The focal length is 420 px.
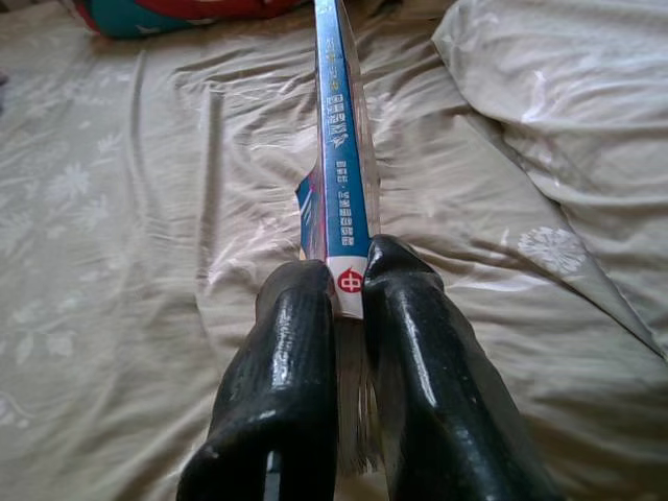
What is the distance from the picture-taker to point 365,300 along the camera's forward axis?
83mm

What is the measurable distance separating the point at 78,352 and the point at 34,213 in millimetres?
307

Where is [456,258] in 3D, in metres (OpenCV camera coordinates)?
(0.133, 0.011, 0.433)

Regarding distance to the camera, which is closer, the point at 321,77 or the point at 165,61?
the point at 321,77

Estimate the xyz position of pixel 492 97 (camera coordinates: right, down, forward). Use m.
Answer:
(0.199, -0.184, 0.502)

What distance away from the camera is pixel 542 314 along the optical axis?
0.37 metres

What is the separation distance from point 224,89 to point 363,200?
2.369 ft

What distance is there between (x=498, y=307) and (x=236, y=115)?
518 millimetres

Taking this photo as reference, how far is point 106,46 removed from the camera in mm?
967

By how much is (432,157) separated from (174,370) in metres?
0.40

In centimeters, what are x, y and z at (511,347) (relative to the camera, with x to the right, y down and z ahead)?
(16.0, 8.7, 36.2)

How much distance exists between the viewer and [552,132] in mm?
405

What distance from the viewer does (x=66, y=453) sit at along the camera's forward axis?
15.34 inches

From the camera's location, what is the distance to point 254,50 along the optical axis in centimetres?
81.1

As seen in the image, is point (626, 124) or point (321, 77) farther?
point (626, 124)

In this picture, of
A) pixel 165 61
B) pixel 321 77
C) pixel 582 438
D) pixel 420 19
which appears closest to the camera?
pixel 321 77

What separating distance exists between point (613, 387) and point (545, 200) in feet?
0.65

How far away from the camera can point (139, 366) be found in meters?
0.43

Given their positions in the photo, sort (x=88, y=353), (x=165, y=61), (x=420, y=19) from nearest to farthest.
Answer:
1. (x=88, y=353)
2. (x=420, y=19)
3. (x=165, y=61)

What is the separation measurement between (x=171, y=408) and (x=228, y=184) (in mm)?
310

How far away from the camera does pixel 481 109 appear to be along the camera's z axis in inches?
20.33

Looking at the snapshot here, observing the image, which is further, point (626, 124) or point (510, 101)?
point (510, 101)

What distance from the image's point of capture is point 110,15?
0.91 meters
